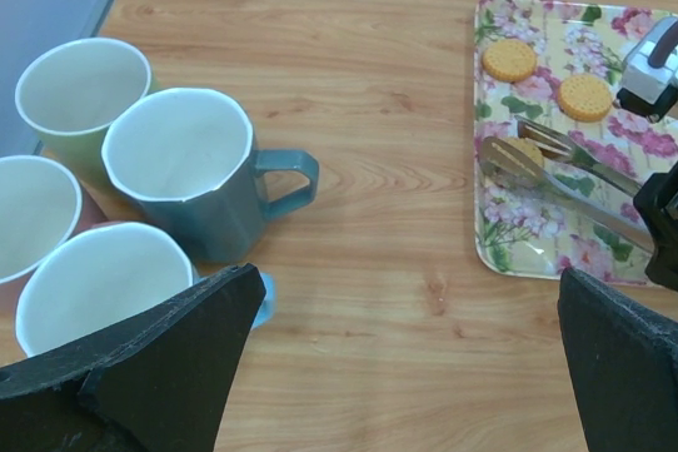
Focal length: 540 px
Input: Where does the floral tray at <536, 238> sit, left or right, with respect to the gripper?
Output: Should be right.
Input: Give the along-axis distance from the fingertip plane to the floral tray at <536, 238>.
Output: Something like 166 mm.
